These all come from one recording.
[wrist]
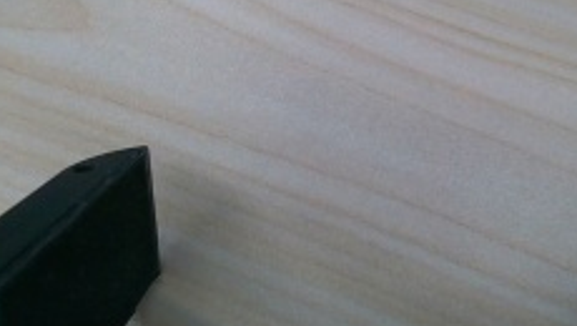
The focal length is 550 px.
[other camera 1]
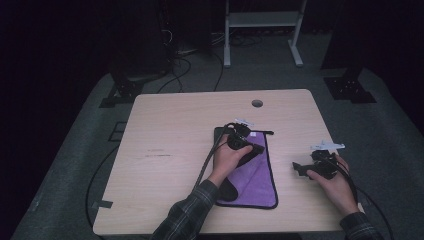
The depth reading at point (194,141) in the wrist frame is 11.1 cm.
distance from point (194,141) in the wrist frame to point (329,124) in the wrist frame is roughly 2.7 cm
